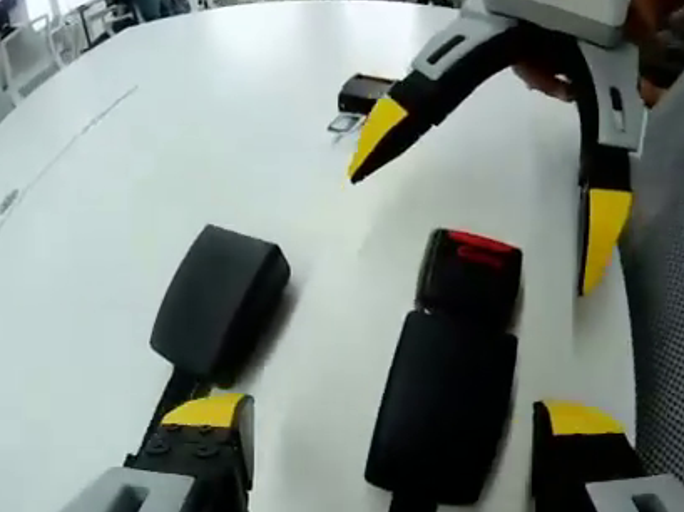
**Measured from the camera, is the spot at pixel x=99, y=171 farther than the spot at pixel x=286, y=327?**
Yes

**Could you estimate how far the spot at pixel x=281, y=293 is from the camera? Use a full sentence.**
The distance from the camera to the spot at pixel x=281, y=293 is 18.8 cm.

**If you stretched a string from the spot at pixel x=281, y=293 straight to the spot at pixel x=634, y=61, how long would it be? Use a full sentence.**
As the crow flies, the spot at pixel x=281, y=293 to the spot at pixel x=634, y=61 is 22.7 cm.

